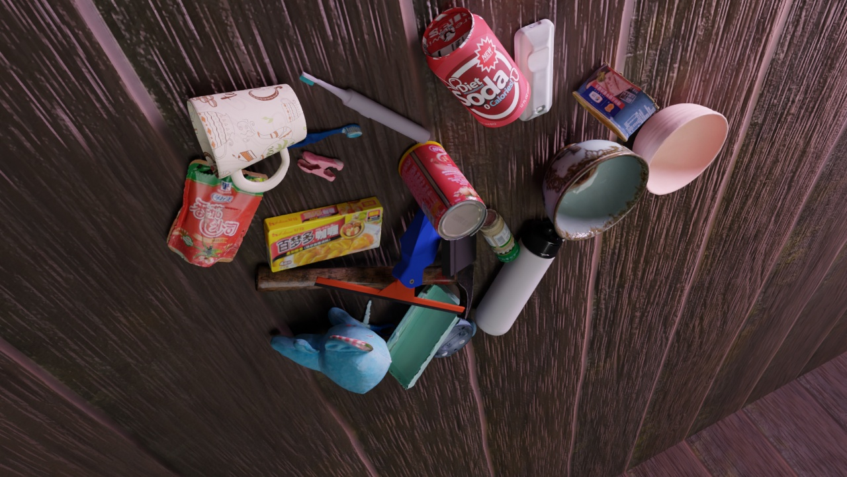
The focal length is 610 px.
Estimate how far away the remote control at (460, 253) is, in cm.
85.1
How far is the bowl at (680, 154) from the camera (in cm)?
93.6
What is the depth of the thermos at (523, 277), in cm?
104.2
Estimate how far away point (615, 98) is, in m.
0.771
